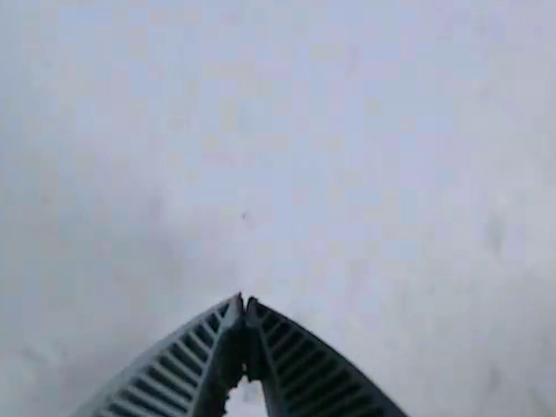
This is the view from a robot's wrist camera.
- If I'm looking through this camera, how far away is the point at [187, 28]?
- 0.151 meters
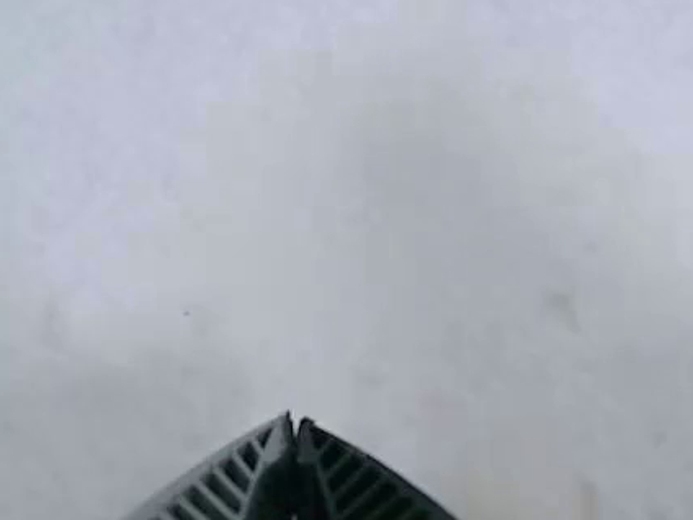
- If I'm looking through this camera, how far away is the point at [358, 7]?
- 0.167 meters
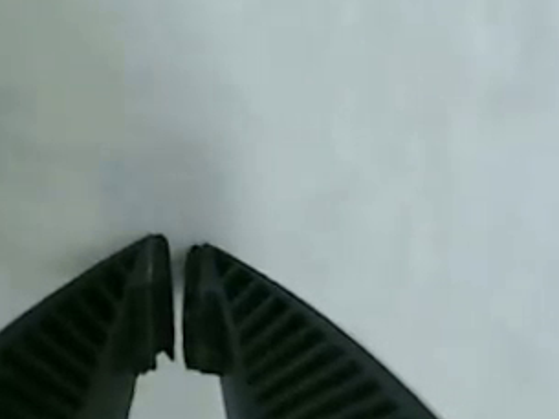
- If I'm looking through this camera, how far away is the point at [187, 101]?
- 0.119 meters
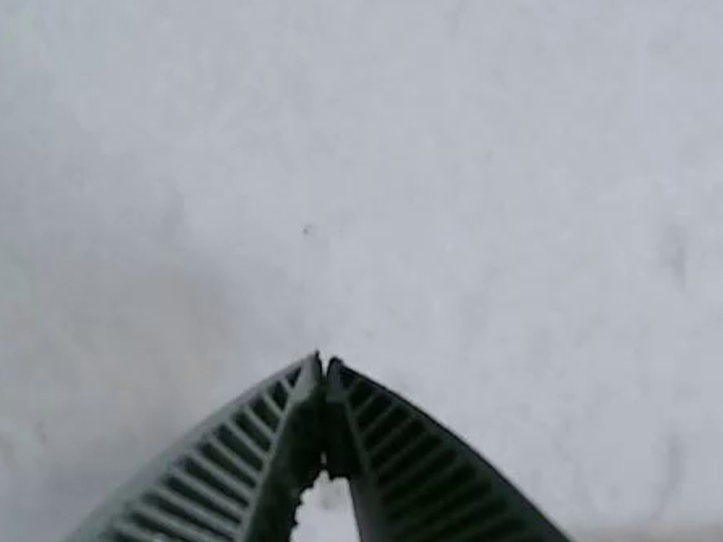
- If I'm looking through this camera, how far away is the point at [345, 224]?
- 0.146 meters
